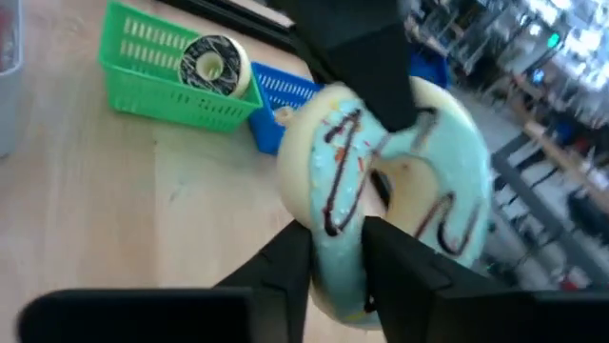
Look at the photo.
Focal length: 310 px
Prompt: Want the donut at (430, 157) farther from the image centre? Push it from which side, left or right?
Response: left

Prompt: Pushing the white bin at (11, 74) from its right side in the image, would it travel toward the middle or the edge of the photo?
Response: the edge

